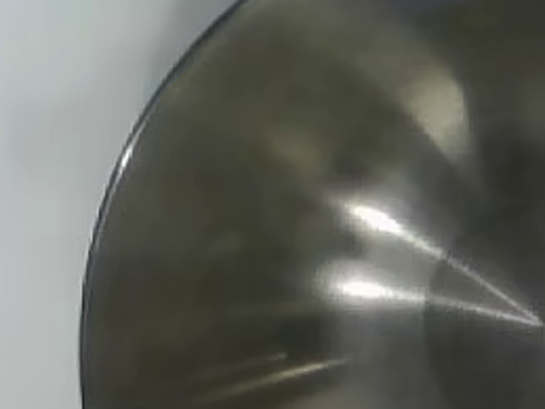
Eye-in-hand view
Query: What is the distance between the camera and the surface at (110, 22)?
Result: approximately 38.0 cm
Query: Along the viewing direction, how far away is the surface at (76, 129)?
Result: approximately 37.1 cm
Query: What's the distance to the surface at (1, 98) from the camera position?
Result: approximately 38.2 cm
Query: Please verify whether the lens is less than 78 cm from the surface at (5, 51). Reply YES or NO.
Result: YES
